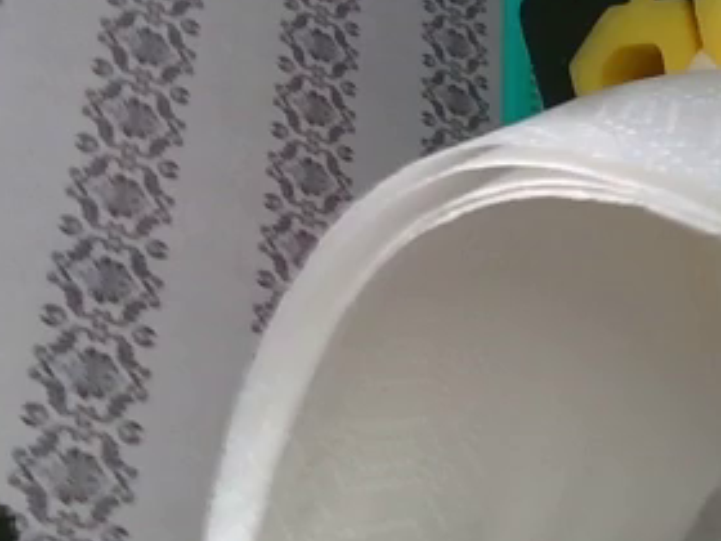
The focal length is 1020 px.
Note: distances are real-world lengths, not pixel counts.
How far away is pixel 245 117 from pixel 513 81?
0.650 feet

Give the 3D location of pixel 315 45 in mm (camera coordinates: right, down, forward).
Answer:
(-35, -178, 788)

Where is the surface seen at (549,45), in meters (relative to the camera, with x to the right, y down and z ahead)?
(0.030, -0.036, 0.157)

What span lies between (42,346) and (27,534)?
10.4 centimetres

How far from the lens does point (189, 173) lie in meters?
0.686

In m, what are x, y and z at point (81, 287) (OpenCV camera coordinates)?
(-0.168, 0.009, 0.619)

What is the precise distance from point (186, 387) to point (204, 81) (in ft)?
0.732

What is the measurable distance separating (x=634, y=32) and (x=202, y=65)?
60.5 centimetres

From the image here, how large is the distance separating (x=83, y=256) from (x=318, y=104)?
230 mm

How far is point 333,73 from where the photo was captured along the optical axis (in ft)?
2.587

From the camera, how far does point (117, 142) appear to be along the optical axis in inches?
26.17

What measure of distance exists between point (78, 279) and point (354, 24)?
32.9cm

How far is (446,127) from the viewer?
0.834m

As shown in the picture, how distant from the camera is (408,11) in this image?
2.814 ft

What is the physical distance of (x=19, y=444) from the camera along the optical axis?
0.570 m

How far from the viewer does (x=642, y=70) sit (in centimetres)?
15.6

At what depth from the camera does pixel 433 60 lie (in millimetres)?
855

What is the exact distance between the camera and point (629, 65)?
0.154m
